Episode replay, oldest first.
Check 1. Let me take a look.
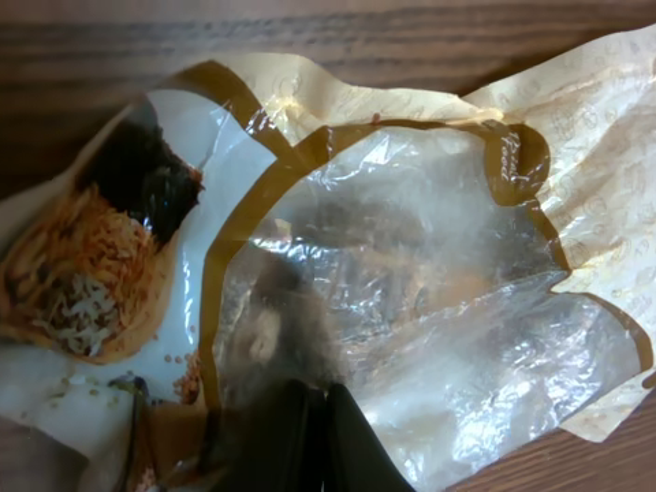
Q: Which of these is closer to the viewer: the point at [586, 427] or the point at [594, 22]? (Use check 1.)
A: The point at [594, 22] is the nearer one.
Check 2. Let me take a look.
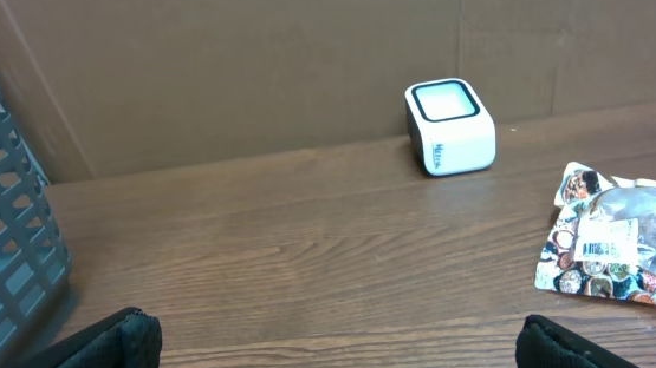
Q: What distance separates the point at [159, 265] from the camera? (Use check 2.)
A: About 41.4 cm from the camera.
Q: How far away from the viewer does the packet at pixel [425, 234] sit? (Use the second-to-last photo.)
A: Its depth is about 11.8 cm.
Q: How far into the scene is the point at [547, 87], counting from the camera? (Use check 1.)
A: Somewhere near 13.4 cm.
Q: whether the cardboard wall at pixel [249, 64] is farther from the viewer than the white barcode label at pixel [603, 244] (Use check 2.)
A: yes
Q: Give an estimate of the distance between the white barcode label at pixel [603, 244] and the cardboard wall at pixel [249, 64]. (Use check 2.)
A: About 50.1 cm apart.
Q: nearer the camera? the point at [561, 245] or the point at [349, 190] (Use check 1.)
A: The nearer one is the point at [349, 190].
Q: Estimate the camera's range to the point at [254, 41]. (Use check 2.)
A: Around 57.3 cm.
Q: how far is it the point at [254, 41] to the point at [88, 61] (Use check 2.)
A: That's roughly 26.7 cm.
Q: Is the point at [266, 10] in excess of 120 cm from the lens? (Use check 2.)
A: no
